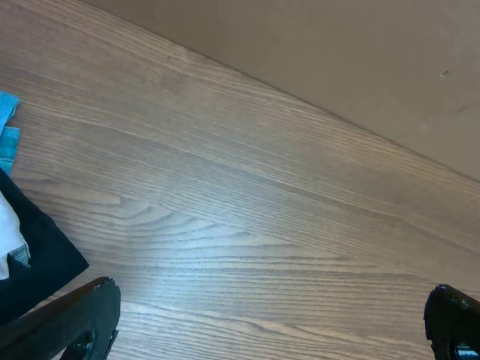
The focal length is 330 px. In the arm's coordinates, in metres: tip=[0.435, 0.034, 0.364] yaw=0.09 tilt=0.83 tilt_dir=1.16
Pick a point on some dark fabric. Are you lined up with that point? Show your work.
Dark fabric: pixel (8, 296)
Going straight down, the gripper lands at: (138, 270)
Error right in the image ≈ -0.125 m
Error up in the image ≈ -0.026 m
Image right, in the arm's axes = (cos(yaw), sin(yaw)) = (cos(0.09), sin(0.09)) = (0.996, 0.090)
Image up, in the arm's axes = (-sin(yaw), cos(yaw)) = (-0.090, 0.996)
Move = error right × image right + error up × image up = -0.125 × (0.996, 0.090) + (-0.026) × (-0.090, 0.996) = (-0.122, -0.037) m
New position = tip + move = (0.435, 0.034) + (-0.122, -0.037) = (0.313, -0.003) m
Length of the move = √((-0.122)² + (-0.037)²) = 0.127 m
Lined up (within 0.02 m)? 0.127 ≥ 0.02, so no
